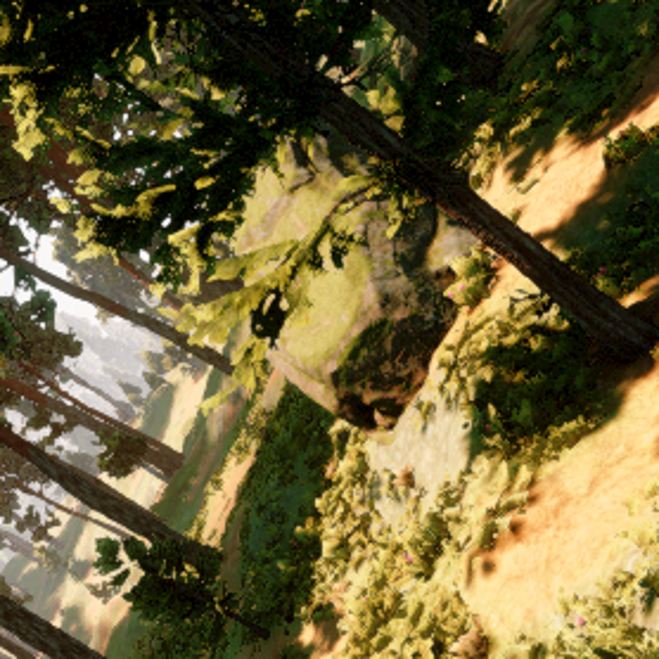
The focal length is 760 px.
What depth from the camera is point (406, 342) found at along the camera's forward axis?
10.5 metres

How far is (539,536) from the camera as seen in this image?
659 centimetres

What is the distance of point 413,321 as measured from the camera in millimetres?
10441

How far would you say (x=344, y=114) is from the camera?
6.83 metres

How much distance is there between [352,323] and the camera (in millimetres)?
10620

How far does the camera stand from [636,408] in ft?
23.2

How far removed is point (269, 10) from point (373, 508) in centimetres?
720

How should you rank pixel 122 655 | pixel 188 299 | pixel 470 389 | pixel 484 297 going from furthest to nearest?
pixel 188 299 > pixel 122 655 > pixel 484 297 > pixel 470 389

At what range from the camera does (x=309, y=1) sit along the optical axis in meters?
6.57

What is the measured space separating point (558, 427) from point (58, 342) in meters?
54.1

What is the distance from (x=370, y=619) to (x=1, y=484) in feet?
230

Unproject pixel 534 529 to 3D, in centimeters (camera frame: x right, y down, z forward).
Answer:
(175, 178, 671)

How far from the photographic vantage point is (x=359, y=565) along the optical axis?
11521 millimetres

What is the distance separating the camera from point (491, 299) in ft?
32.0

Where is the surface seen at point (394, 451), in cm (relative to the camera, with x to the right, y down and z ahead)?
(91, 184, 1122)

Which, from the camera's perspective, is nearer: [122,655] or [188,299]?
[122,655]

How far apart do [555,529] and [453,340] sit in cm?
393

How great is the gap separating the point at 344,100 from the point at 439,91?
2.71ft

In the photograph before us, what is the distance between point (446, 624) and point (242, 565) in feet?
33.7

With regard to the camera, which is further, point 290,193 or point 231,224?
point 290,193

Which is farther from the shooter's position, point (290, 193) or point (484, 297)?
point (290, 193)

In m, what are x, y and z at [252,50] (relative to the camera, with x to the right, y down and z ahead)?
(-0.69, -2.17, 6.73)

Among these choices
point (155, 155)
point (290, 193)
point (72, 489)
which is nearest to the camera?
point (155, 155)
